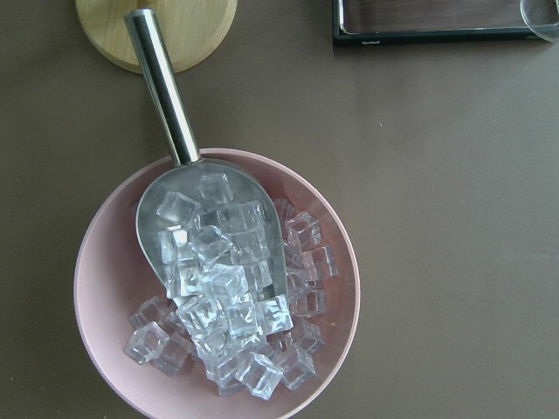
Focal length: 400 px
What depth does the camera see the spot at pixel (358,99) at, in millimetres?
The camera is 370 mm from the spot at pixel (358,99).

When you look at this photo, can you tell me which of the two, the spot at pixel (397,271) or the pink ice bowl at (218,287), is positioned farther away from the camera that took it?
The spot at pixel (397,271) is farther.

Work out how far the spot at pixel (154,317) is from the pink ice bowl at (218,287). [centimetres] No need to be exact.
The distance is about 9 cm.

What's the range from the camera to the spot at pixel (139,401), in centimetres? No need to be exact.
Roughly 28 cm from the viewpoint.

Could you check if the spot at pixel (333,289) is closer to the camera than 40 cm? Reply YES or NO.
YES

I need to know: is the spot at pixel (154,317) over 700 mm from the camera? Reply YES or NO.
NO

